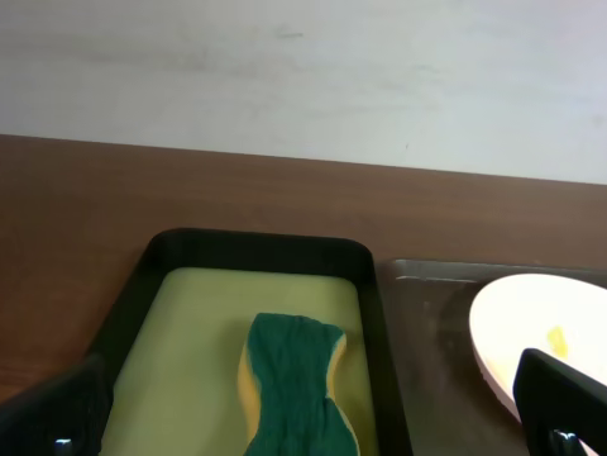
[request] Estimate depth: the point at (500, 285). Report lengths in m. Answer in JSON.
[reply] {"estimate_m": 0.360}
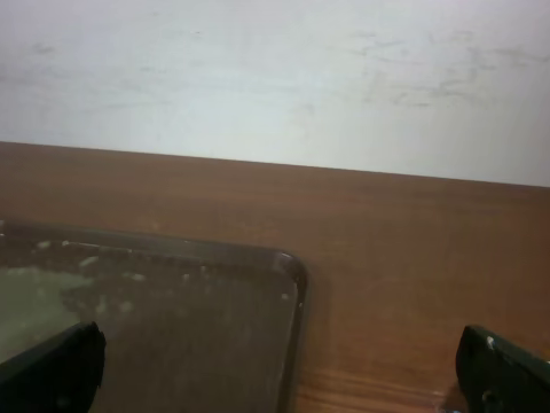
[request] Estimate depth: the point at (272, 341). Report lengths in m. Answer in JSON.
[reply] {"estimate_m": 0.306}
